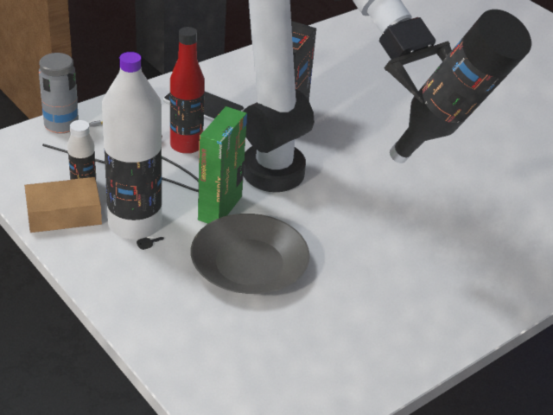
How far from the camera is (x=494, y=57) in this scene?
1.247 metres

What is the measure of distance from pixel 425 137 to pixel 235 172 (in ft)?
1.183

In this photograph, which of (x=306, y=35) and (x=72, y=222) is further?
(x=306, y=35)

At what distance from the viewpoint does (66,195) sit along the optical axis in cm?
162.3

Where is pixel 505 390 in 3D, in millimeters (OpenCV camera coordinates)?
(572, 456, 2515)

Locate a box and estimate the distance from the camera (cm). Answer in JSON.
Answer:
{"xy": [62, 204], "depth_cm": 160.6}

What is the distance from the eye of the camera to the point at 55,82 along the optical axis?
1745 mm

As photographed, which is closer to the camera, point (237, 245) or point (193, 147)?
point (237, 245)

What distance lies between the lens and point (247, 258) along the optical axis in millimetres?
1594

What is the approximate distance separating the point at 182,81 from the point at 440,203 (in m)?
0.489

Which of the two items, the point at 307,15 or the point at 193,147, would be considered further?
the point at 307,15

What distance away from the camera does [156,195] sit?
5.211 ft

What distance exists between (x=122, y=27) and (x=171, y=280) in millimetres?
2369

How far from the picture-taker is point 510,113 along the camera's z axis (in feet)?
6.468

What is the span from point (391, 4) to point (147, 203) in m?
0.489

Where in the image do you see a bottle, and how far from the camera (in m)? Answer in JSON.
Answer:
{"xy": [81, 151], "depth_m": 1.645}

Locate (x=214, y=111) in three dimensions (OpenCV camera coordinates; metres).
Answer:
(-0.116, -0.179, 1.893)

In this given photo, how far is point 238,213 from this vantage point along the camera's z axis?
5.528 feet

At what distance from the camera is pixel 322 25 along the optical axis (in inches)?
86.16
